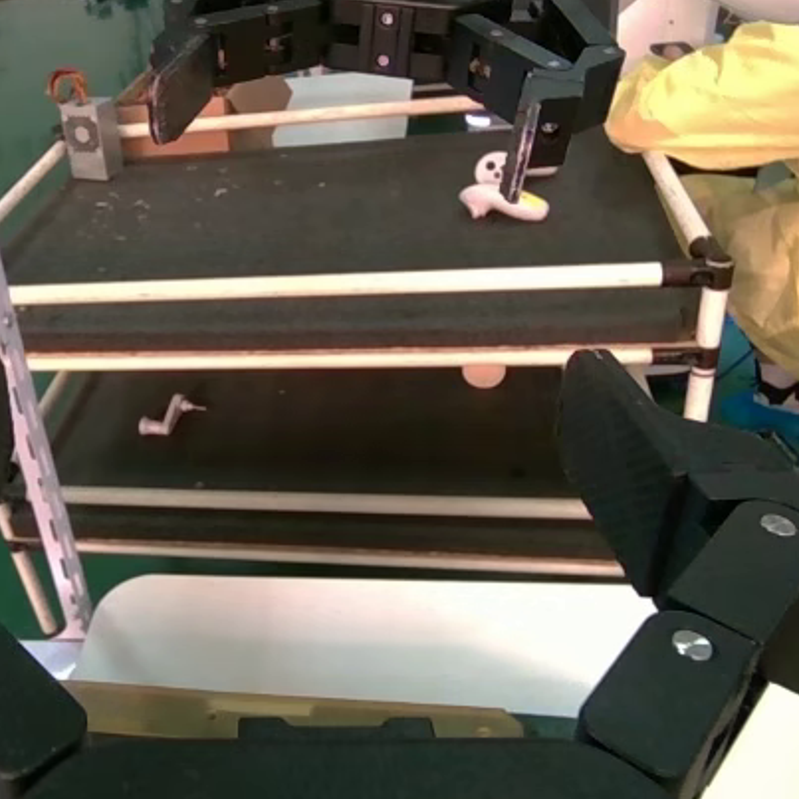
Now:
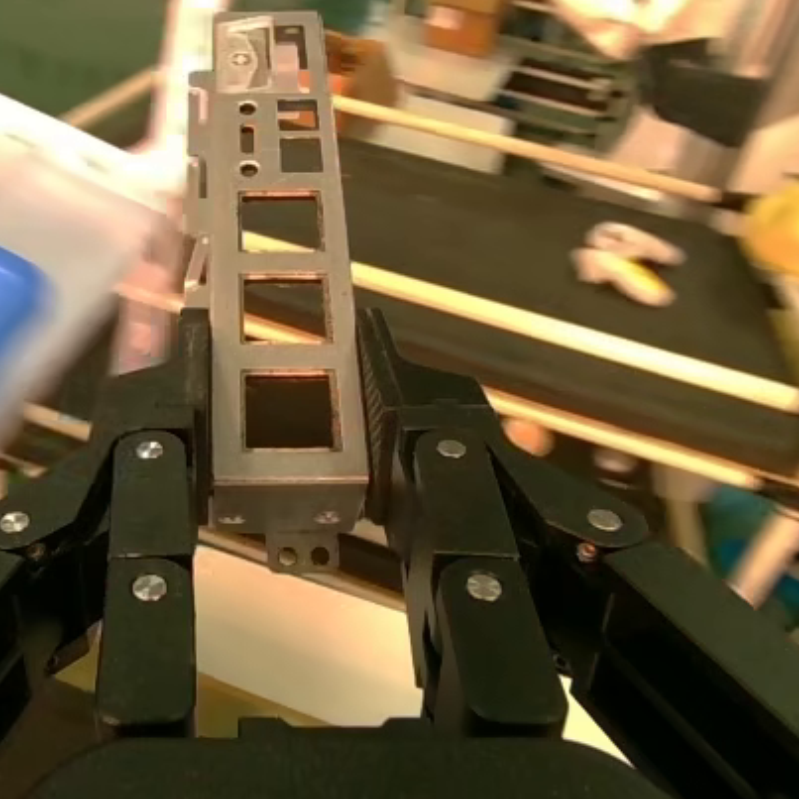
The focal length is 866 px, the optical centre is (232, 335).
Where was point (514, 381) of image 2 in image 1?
[418, 334]
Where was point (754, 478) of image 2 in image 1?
[653, 352]
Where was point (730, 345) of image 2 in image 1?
[615, 233]
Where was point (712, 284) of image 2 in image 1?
[596, 177]
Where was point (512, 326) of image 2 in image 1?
[397, 287]
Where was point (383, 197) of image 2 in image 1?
[282, 197]
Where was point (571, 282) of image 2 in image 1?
[463, 222]
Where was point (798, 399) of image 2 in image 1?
[664, 271]
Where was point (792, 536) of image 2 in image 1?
[707, 390]
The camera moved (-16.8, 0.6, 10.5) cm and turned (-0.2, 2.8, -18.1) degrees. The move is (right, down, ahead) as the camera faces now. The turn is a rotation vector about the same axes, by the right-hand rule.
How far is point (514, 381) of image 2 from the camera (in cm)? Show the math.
In image 1: (418, 334)
Lens distortion: small
Without the rotation = (418, 334) rotated by (0.2, -2.8, 18.1) degrees = (367, 382)
Shift in x = 367 − 514 = -147 px
Pixels from centre = 367 − 232 = 135 px
Depth = (focal length × move right − pixels from centre × move ahead) / shift = (866 × (-16.8) − 135 × 10.5) / (-147) = (-14548.8 − 1417.5) / (-147) = -15966.3 / (-147) = 108.6 cm
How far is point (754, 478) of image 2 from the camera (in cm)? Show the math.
In image 1: (653, 352)
Lens distortion: small
Without the rotation = (653, 352) rotated by (0.2, -2.8, 18.1) degrees = (578, 469)
Shift in x = 578 − 754 = -176 px
Pixels from centre = 578 − 232 = 346 px
Depth = (focal length × move right − pixels from centre × move ahead) / shift = (866 × (-16.8) − 346 × 10.5) / (-176) = (-14548.8 − 3633) / (-176) = -18181.8 / (-176) = 103.3 cm
